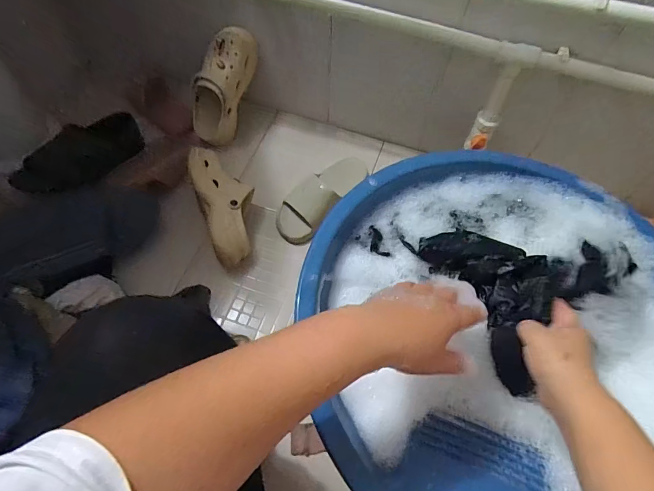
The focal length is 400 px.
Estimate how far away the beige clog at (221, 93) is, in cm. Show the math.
Endpoints: (240, 27), (203, 141)
Actual span ~ 28.1 cm
Span in the image = sqrt((240 - 203)**2 + (141 - 27)**2) = 120 px
Distance from the camera = focal length * actual span / span in the image = 400 * 28.1 / 120 = 93.7 cm
